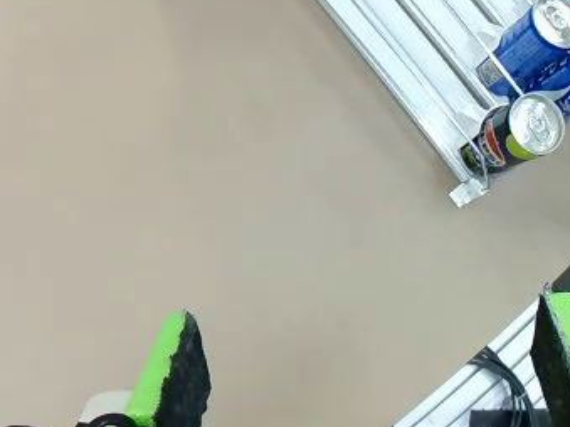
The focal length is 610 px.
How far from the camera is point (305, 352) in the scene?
553mm

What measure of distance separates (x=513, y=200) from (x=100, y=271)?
0.410 meters

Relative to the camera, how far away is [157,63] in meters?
0.572

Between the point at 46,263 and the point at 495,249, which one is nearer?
the point at 46,263

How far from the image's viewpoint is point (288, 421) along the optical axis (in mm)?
544

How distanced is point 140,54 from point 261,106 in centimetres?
13.0

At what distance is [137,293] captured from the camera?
0.545 m

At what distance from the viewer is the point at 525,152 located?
471 millimetres

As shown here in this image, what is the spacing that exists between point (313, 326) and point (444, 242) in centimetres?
15.0

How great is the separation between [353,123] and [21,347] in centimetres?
38.5

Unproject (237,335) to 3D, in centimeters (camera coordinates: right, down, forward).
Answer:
(-4.3, 11.2, 55.0)

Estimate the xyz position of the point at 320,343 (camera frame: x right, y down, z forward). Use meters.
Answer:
(0.032, 0.121, 0.555)

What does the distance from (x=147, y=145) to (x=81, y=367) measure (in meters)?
0.217

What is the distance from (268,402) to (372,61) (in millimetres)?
343

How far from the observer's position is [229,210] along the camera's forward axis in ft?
1.846

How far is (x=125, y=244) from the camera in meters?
0.550

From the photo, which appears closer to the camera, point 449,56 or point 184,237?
point 184,237

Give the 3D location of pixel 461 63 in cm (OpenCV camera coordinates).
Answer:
(18.1, -15.3, 59.4)

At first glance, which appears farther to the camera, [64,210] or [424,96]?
[424,96]

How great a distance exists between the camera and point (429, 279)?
57.2 cm

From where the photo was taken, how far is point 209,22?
582 millimetres
